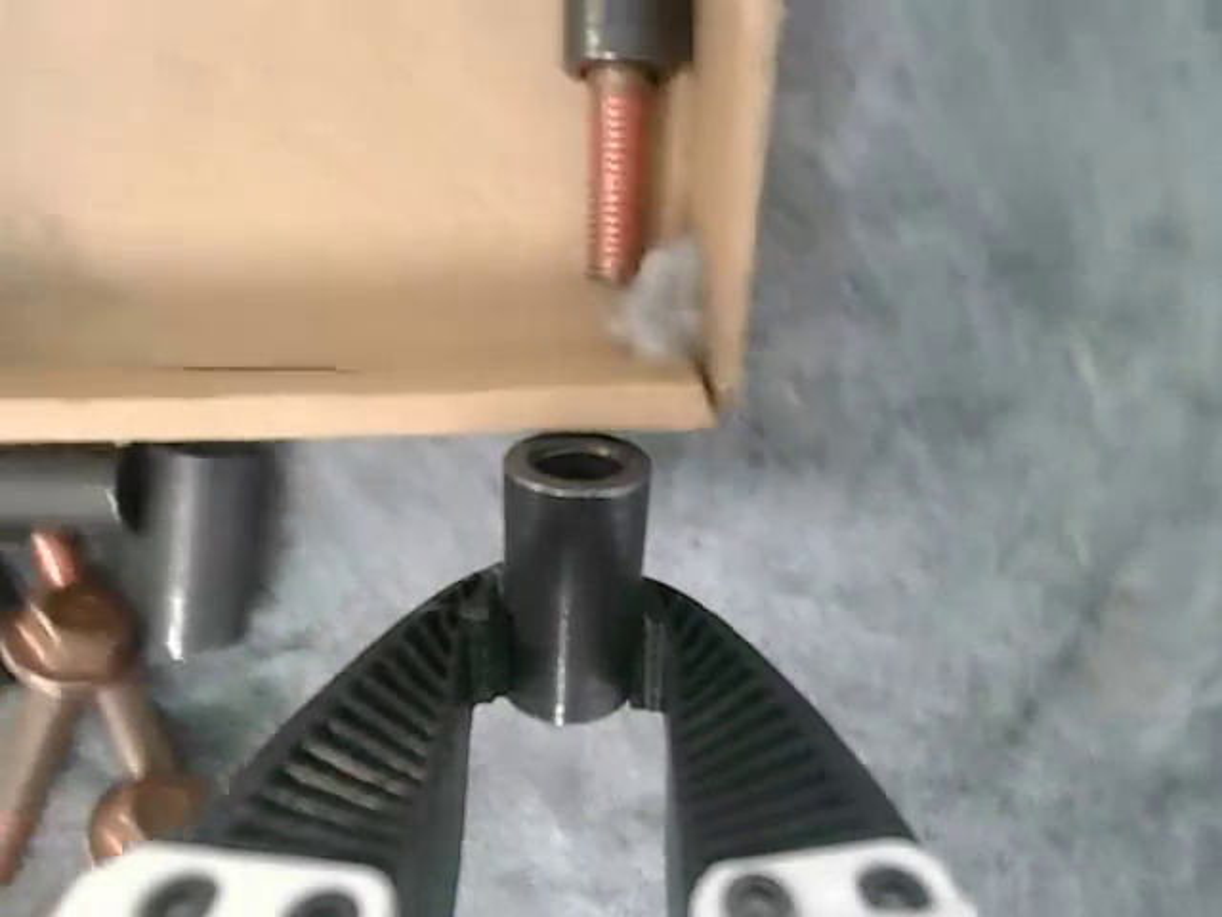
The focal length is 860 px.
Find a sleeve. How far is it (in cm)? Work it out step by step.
Position in the image: (569, 583)
Endpoints: (571, 723), (577, 434)
Size in the image = sqrt((577 - 571)^2 + (723 - 434)^2) = 289 px
Real size: about 3.7 cm
Depth = focal length * real size / size in the image = 860 * 3.7 / 289 = 11.0 cm
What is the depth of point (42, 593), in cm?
14.4
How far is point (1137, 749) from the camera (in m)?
0.15
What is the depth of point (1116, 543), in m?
0.15
